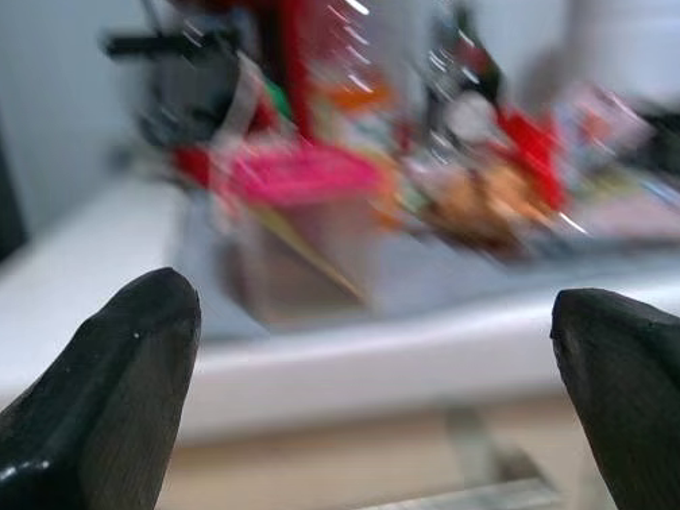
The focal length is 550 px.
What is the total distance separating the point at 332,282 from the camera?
0.842 feet

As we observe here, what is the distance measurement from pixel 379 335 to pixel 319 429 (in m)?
0.050

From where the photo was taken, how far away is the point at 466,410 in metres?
0.254

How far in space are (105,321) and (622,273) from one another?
0.267m

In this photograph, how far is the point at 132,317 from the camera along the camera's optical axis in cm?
7.8

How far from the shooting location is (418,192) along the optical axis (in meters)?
0.328

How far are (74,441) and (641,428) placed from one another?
0.072 m

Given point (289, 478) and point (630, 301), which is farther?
point (289, 478)

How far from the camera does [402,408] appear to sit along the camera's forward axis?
9.70 inches

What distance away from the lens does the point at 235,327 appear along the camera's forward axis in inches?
9.90

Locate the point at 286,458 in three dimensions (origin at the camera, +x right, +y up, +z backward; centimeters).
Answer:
(-2.4, -9.1, -24.6)

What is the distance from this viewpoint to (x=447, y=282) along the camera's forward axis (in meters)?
0.275

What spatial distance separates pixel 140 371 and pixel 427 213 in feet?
0.853

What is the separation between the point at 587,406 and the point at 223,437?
0.179m

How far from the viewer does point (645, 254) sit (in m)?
0.293

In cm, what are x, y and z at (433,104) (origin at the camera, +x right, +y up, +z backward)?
(10.4, 16.8, -60.9)

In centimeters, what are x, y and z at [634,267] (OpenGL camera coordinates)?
(15.2, -0.7, -28.2)

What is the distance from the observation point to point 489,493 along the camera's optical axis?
0.919 ft

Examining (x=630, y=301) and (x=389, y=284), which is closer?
(x=630, y=301)

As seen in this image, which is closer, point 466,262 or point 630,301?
point 630,301

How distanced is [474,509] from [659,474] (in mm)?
235
